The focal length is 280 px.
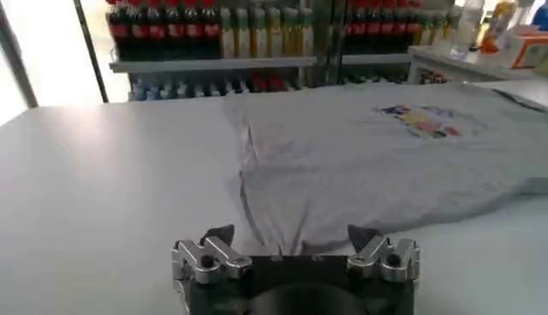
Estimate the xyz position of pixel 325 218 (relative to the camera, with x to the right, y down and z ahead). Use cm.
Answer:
(4.7, 5.3, 25.8)

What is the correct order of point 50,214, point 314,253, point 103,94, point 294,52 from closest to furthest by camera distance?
point 314,253 < point 50,214 < point 103,94 < point 294,52

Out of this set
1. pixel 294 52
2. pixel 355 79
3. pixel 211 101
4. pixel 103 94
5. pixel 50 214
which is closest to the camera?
pixel 50 214

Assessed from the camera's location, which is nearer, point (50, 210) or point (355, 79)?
point (50, 210)

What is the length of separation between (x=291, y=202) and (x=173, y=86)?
4.025 ft

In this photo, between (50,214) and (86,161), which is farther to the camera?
(86,161)

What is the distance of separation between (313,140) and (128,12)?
109.1 cm

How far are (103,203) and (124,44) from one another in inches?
43.35

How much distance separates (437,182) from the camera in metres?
0.309

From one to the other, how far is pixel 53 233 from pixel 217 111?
12.22 inches

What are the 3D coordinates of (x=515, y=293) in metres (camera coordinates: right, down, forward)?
(0.169, 0.093, 0.197)

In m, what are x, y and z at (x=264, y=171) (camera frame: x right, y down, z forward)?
(-0.012, 0.012, 0.328)

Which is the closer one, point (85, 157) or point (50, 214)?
point (50, 214)

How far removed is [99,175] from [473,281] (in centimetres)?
36.6

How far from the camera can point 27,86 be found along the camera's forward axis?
1641 millimetres

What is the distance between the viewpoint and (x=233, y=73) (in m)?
1.483

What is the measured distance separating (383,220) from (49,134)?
1.501ft

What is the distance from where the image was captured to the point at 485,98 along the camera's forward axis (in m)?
0.579

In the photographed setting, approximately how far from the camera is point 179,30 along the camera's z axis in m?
1.147

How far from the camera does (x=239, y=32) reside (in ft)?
3.960

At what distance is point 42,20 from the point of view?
1.549 metres

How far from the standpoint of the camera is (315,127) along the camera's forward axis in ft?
1.453

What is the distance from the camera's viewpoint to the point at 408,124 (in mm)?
460
